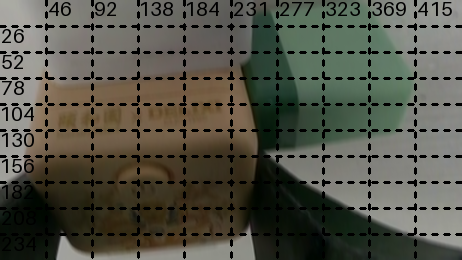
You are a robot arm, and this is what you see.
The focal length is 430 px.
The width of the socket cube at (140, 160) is 5.5 cm.
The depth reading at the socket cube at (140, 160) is 10.0 cm.
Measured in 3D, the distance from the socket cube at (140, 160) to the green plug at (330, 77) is 5.4 cm.
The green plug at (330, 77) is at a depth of 11.2 cm.
